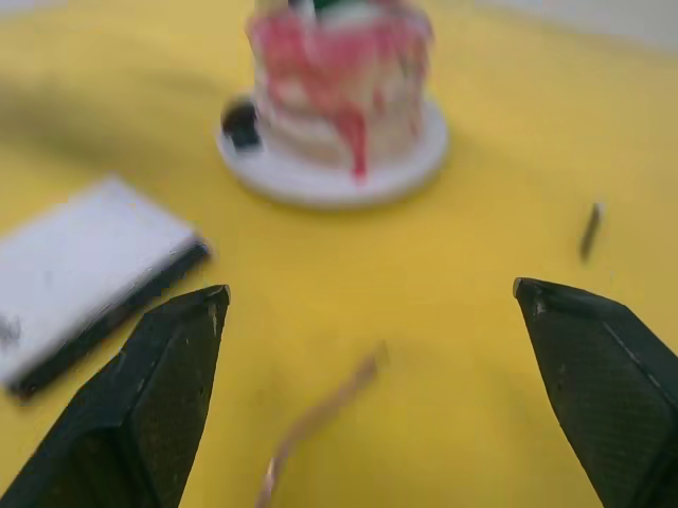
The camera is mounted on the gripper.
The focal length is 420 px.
[request] What distance separates the spot at pixel (170, 378) from the camera? (Unit: centimetres) Round it.
[reply] around 7 cm
[request] For this photo, is the spot at pixel (647, 465) or the matchbox seen at (95, 275) closer to the camera?
[reply] the spot at pixel (647, 465)
[request] If I'm looking through this camera, how far away is the spot at pixel (156, 482)? (Unit: centimetres) Round it.
[reply] around 6 cm
[request] How far is the matchbox seen at (95, 275) located from the spot at pixel (214, 169)? (Unit: centimetres) Round it.
[reply] around 8 cm
[request] please estimate depth for the spot at pixel (128, 191)
(Unit: centimetres) Round it.
[reply] around 20 cm
[request] What distance separates the spot at pixel (293, 485) from the spot at pixel (647, 465)? (Unit: centimetres) Round it.
[reply] around 8 cm
[request] Which is closest to the camera between the spot at pixel (214, 169) and the spot at pixel (95, 235)?
[reply] the spot at pixel (95, 235)
